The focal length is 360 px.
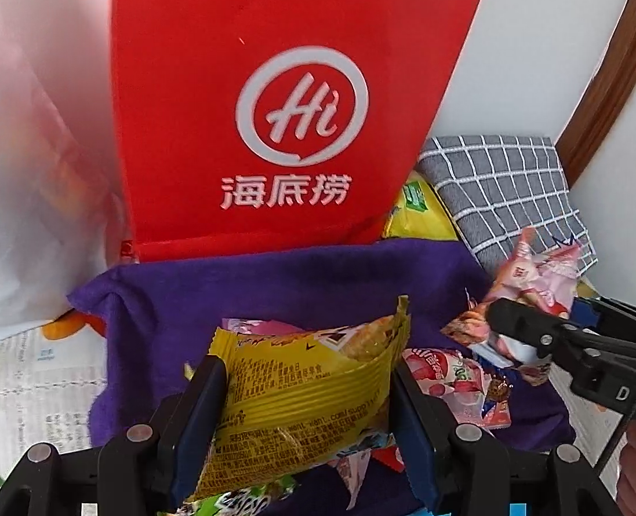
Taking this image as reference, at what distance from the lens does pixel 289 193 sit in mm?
255

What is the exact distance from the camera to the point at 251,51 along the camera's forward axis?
16.4 cm

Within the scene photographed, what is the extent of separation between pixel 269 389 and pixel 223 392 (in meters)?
0.015

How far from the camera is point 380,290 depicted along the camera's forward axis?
1.055ft

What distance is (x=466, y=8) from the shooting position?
18.3 cm

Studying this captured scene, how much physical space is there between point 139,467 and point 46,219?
183 millimetres

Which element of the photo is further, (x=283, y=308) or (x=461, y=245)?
(x=461, y=245)

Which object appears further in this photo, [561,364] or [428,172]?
[428,172]

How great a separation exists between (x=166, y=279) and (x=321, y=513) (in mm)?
195

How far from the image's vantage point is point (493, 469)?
0.194ft

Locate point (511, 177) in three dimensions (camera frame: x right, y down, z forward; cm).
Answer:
(26.4, -11.2, 42.8)

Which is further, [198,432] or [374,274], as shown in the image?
[374,274]

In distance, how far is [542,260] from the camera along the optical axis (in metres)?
0.176

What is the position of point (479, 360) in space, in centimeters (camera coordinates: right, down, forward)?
(13.0, 8.1, 25.7)

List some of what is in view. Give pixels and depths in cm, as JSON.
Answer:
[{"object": "purple cloth", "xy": [263, 288], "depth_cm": 28.3}, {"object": "red paper bag", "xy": [286, 62], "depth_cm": 17.6}, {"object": "green packet", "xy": [222, 511], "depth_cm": 13.7}, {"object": "yellow snack packet", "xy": [309, 392], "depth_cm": 9.3}]

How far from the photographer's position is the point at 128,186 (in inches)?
7.85

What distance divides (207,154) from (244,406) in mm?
160

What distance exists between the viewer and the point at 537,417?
0.781ft
